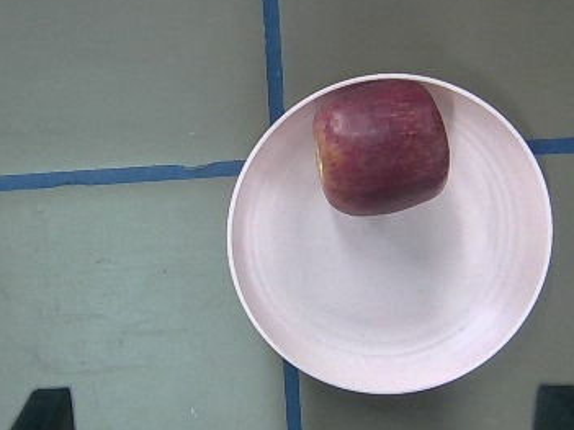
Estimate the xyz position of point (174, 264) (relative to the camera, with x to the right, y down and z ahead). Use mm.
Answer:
(-73, 32, 495)

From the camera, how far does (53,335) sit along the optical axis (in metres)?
0.498

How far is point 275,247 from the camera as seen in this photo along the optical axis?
1.594 feet

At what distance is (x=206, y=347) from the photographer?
504mm

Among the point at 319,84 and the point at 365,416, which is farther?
the point at 365,416

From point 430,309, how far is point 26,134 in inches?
11.10

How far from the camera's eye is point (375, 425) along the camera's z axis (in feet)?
1.692

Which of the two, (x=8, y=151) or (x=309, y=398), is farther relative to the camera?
(x=309, y=398)

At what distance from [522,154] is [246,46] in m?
0.181

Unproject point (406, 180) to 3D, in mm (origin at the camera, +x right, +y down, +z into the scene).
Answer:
(63, -18, 411)

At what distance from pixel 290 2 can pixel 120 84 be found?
0.118 metres

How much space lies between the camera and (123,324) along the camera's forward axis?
0.499 metres

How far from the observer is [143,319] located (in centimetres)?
49.9

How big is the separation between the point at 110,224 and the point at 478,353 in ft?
0.810

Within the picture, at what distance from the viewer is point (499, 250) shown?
1.610 feet

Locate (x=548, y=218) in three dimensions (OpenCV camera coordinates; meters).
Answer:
(0.158, 0.002, 0.472)

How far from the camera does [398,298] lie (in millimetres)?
498

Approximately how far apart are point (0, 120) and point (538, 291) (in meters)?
0.352

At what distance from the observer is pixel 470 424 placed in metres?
0.518

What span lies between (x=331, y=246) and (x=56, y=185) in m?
0.180
